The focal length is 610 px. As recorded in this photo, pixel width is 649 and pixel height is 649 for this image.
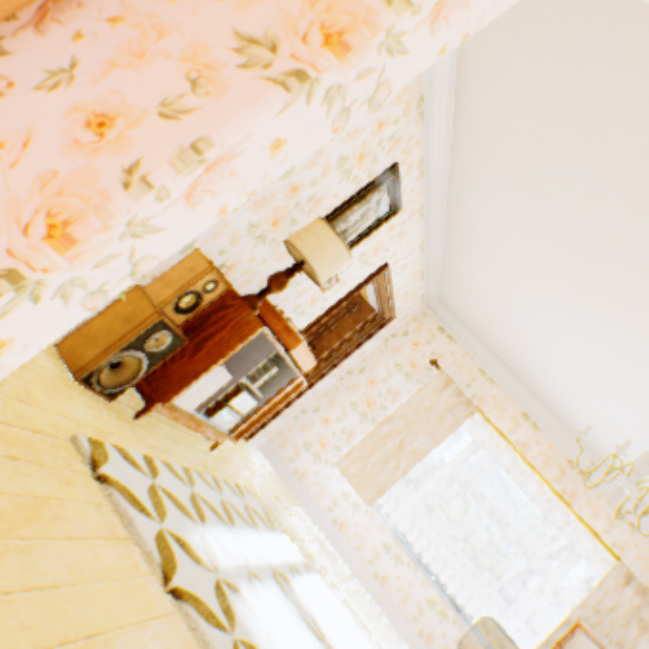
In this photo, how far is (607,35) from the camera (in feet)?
9.51

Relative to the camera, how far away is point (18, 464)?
225cm

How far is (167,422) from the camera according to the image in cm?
470

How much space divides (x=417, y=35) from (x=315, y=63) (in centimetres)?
34

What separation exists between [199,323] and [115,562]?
76.2 inches

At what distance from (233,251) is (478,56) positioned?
2.16 metres

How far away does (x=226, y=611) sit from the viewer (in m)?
2.86

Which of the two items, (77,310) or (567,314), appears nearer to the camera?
(77,310)

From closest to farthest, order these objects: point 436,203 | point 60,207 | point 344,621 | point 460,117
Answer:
point 60,207 → point 460,117 → point 344,621 → point 436,203

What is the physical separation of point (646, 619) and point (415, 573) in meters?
2.68

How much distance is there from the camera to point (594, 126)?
3444mm

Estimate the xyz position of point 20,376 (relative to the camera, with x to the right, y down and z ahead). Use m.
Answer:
(-1.31, 0.22, 2.84)

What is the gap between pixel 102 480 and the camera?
273 centimetres

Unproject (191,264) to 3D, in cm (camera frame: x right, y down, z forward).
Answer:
(-77, -37, 370)

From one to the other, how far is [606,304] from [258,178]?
395 cm

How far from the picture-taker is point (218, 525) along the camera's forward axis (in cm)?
375

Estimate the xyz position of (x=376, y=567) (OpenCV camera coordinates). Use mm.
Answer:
(685, 2961, 7675)

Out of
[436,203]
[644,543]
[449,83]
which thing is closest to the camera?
[449,83]

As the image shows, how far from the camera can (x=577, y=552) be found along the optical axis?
740 cm

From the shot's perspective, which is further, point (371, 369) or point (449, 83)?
point (371, 369)

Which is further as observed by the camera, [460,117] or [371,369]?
[371,369]

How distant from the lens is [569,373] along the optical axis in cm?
640

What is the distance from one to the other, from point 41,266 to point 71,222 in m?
0.12
